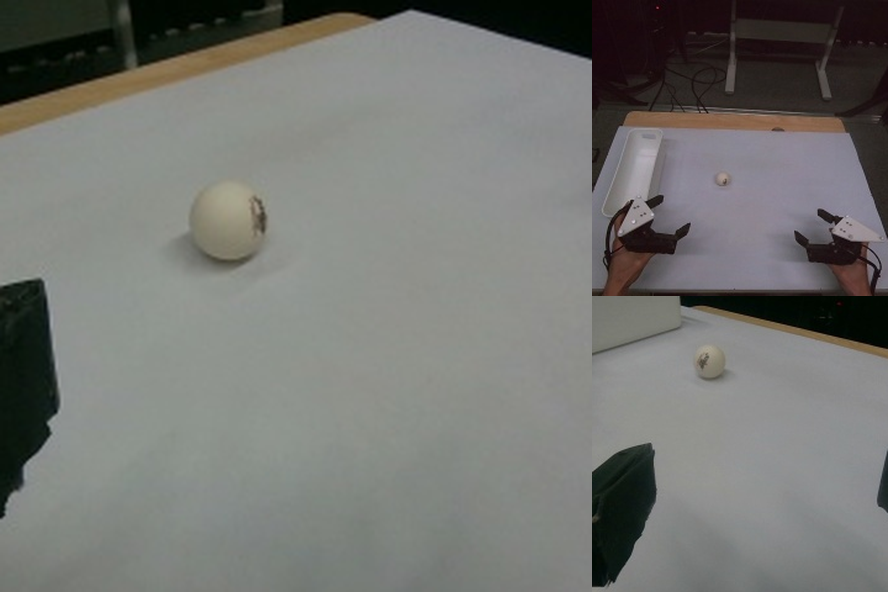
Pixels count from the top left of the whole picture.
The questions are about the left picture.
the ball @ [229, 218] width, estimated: 3.7 centimetres
